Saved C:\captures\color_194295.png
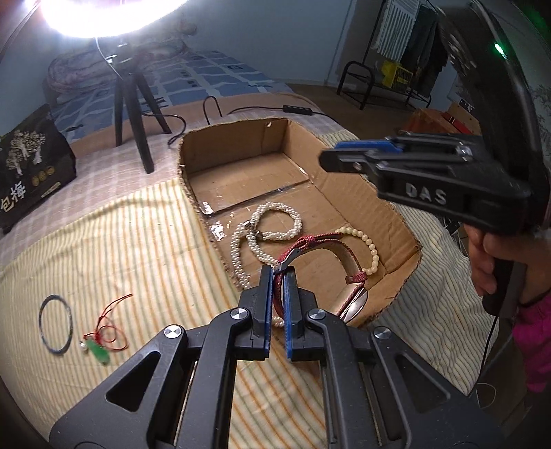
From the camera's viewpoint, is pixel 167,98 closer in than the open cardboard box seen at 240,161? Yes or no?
no
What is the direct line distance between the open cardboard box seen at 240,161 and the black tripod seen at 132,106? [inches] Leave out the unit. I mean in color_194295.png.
7.4
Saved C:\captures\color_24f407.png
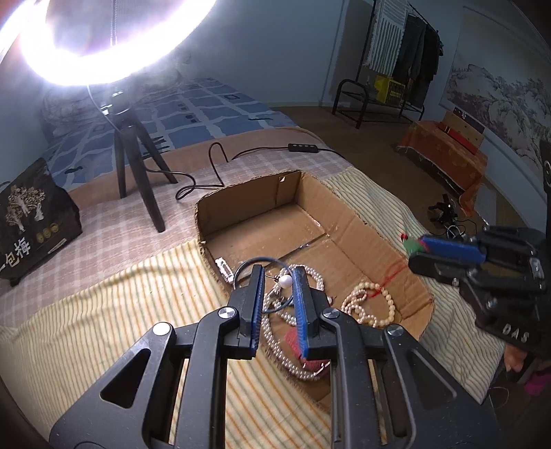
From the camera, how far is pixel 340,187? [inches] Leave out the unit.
15.1
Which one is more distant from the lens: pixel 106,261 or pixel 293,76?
pixel 293,76
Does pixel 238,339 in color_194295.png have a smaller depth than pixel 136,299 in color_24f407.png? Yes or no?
yes
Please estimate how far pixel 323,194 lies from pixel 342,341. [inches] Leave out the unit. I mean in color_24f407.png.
9.4
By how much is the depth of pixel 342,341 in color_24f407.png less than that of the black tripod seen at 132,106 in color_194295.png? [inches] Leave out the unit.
6.2
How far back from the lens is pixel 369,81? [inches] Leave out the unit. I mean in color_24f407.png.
71.5
